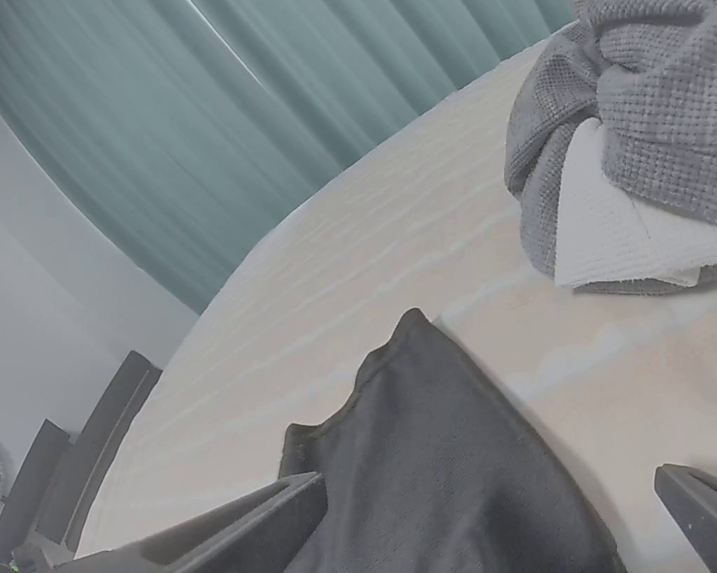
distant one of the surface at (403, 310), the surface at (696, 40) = The surface at (403, 310).
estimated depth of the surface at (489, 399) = 149 mm.
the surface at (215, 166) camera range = 1685 mm.
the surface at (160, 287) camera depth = 2423 mm.
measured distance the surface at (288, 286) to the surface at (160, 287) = 2186 mm.
